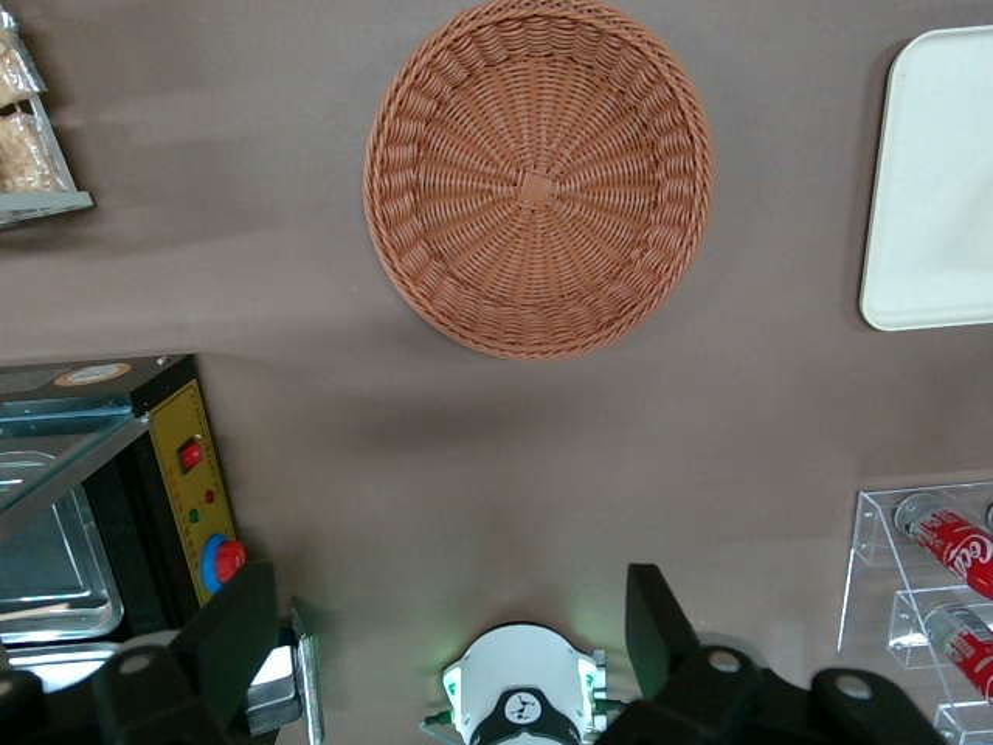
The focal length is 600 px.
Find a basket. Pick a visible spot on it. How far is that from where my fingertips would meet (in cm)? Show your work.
Where the fingertips would meet: pixel (456, 573), depth ≈ 16.3 cm
Basket: pixel (539, 162), depth ≈ 54.1 cm
Ahead = object depth − fingertip depth = 54.1 − 16.3 = 37.8 cm
Right of the fingertips ≈ 4.7 cm
Down from the fingertips ≈ -24.9 cm
Straight-line distance = √(ahead² + right² + down²) = √(37.8² + 4.7² + (-24.9)²) = 45.5 cm
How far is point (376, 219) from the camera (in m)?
0.51
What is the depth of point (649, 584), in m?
0.13
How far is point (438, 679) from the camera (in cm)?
74.9
